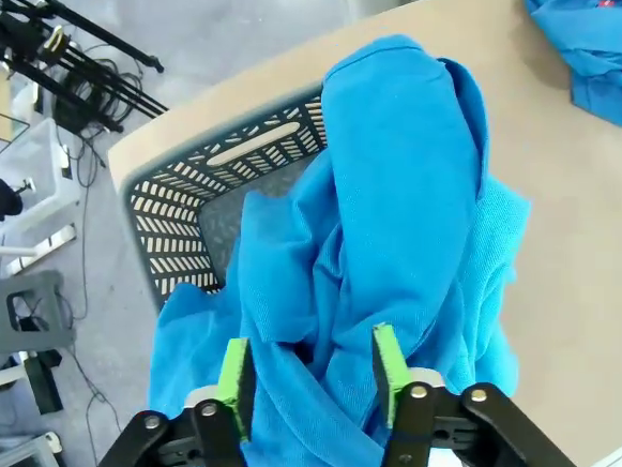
In this image, the depth of pixel (18, 172) is roughly 152.0 centimetres.
Of pixel (474, 136) and pixel (531, 42), the one nearer the lens is pixel (474, 136).
Seen from the camera, pixel (343, 172) lies at a depth of 19.6 centimetres.
The range from the camera to pixel (449, 106) is 19.8 centimetres.
The estimated depth of pixel (529, 148) from the camera is 35.4 centimetres.
